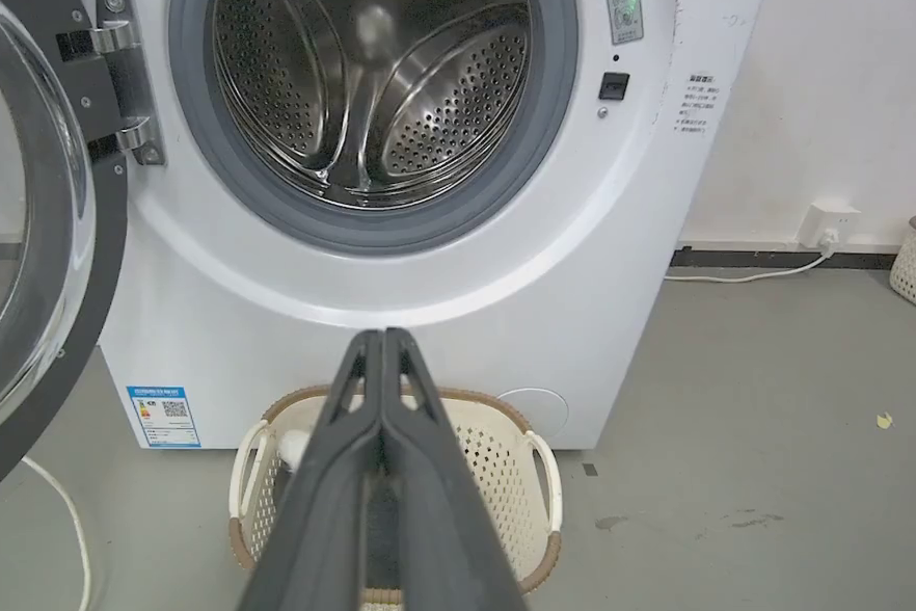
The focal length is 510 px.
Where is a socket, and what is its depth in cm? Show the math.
Position in the image: (832, 214)
Endpoints: (817, 248), (840, 198)
Apparent size = √((840 - 817)² + (248 - 198)²) = 55 px
Real size ≈ 11.9 cm
Depth = focal length · real size / apparent size = 510 · 11.9 / 55 = 110.3 cm
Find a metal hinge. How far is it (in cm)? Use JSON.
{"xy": [116, 37], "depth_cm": 38.8}
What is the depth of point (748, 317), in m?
0.99
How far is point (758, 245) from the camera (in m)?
1.10
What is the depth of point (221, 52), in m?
0.46
